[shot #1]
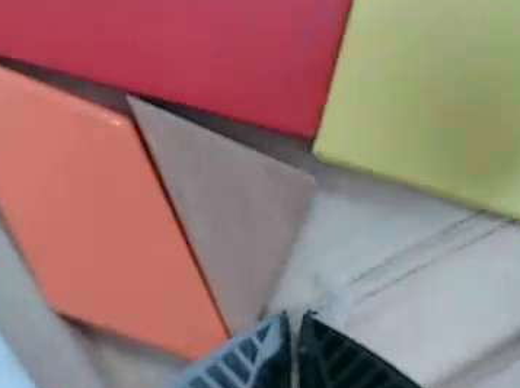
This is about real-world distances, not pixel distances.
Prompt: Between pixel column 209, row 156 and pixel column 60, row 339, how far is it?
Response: 0.043 meters

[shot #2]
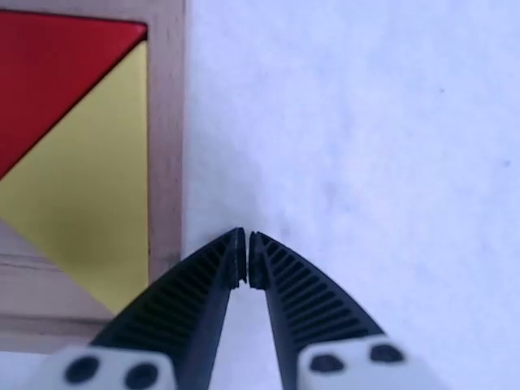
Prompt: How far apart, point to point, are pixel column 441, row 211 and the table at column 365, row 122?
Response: 0.039 meters

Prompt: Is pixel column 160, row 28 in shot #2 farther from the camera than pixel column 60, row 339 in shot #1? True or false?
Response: false

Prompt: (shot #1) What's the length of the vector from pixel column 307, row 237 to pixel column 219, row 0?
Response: 0.044 meters

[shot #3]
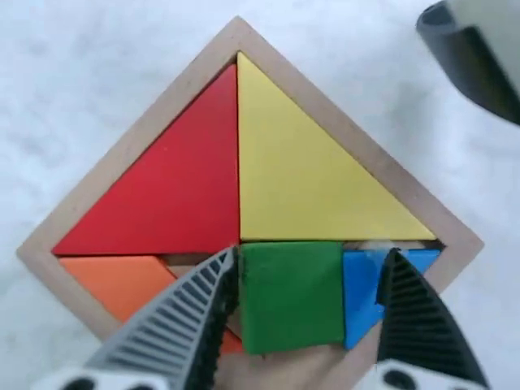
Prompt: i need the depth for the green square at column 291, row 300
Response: 0.126 meters

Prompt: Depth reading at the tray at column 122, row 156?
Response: 0.134 meters

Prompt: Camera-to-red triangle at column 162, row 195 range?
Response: 0.132 meters

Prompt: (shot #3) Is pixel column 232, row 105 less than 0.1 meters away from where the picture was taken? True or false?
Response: false

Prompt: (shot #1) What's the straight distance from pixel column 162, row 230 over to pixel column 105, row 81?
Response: 0.026 meters

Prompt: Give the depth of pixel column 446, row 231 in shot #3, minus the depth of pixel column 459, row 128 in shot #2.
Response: 0.022 meters

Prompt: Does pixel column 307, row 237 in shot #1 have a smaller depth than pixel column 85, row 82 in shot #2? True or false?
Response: false

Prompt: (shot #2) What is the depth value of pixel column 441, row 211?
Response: 0.117 meters

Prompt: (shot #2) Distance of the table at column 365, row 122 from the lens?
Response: 0.108 meters

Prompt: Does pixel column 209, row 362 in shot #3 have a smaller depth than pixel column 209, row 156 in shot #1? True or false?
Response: true

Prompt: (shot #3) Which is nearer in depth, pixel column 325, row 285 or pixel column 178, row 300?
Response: pixel column 178, row 300

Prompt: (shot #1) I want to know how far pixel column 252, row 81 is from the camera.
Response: 0.113 meters

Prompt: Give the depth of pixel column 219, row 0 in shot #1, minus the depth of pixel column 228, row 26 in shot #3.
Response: -0.022 meters

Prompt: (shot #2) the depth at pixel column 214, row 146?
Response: 0.110 meters

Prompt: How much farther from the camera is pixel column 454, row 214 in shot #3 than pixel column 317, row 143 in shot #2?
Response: 0.024 meters

